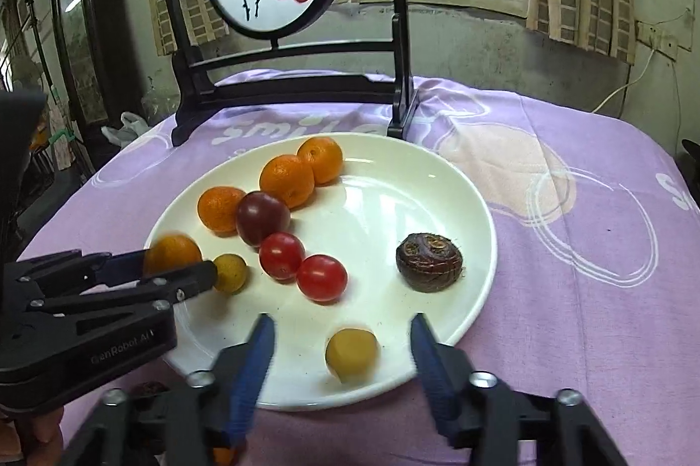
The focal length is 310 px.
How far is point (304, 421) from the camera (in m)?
0.14
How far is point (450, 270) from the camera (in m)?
0.17
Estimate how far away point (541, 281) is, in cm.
18.5
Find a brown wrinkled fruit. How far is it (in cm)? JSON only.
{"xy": [429, 261], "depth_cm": 17.5}
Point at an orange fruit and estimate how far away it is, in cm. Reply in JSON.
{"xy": [172, 253], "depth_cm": 16.4}
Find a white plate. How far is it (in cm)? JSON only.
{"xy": [421, 181], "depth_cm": 24.9}
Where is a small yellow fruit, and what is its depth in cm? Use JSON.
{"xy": [352, 354], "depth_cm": 13.6}
